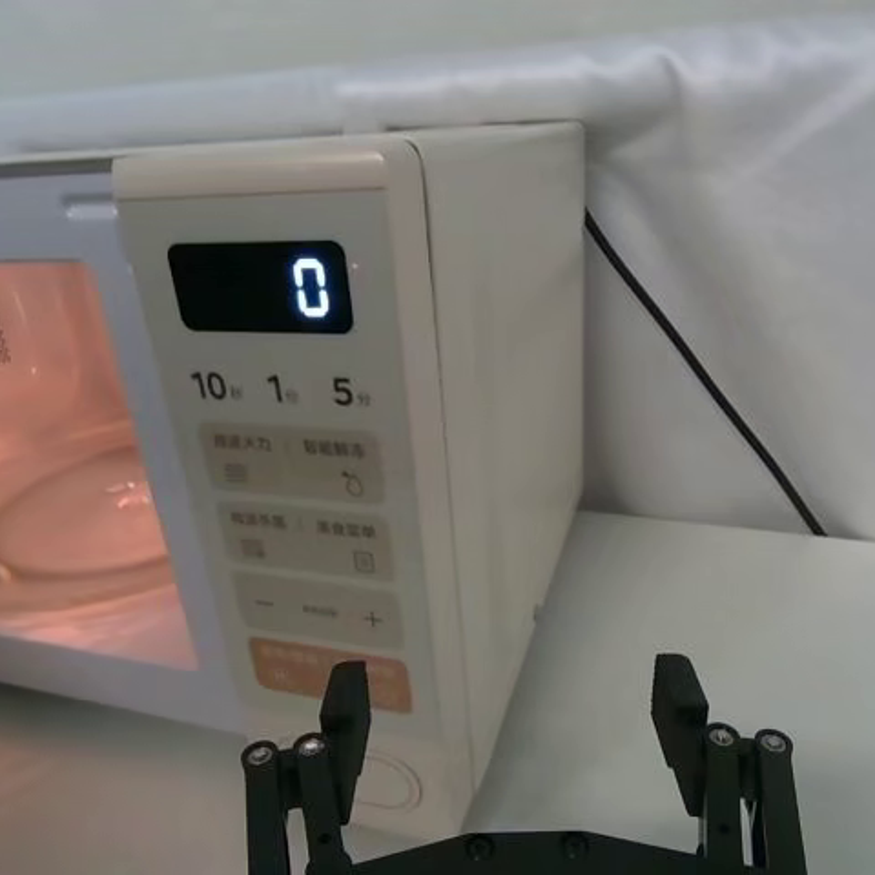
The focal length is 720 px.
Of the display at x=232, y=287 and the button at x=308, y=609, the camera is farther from the button.
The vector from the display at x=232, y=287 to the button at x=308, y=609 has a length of 4.1 inches.
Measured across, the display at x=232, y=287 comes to 0.9 inches.
